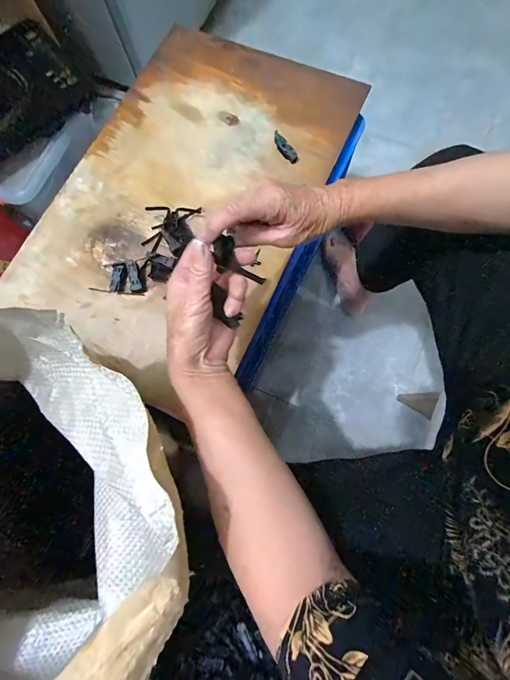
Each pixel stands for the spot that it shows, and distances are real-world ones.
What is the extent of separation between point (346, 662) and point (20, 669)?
319mm

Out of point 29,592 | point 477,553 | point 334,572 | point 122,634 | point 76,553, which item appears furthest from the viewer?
point 76,553

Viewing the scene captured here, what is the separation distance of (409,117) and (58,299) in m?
1.021

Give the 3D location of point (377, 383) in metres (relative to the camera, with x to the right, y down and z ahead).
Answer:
(0.287, 0.100, 0.745)

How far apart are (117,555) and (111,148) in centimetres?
58.3

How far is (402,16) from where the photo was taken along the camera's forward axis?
101.6 centimetres

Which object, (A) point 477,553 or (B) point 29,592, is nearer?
(A) point 477,553

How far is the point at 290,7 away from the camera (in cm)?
96.8

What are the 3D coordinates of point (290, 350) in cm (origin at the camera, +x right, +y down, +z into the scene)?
(8.6, 2.4, 77.5)

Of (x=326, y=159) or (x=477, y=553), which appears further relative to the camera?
(x=326, y=159)

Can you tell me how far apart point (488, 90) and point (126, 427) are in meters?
1.298

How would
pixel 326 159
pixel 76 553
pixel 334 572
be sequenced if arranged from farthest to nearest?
pixel 326 159 > pixel 76 553 > pixel 334 572

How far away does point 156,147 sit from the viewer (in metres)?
0.526

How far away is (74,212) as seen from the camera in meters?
0.506

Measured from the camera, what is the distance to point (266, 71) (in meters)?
0.541

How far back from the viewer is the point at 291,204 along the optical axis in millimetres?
290

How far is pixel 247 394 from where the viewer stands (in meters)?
0.746

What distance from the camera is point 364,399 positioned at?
2.415 ft

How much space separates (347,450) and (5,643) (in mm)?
593

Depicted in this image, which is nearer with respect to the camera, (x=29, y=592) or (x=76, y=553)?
(x=29, y=592)

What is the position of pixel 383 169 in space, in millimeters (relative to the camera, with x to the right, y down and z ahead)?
(372, -494, 890)

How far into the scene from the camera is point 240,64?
54.3cm

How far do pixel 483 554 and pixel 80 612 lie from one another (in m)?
0.397
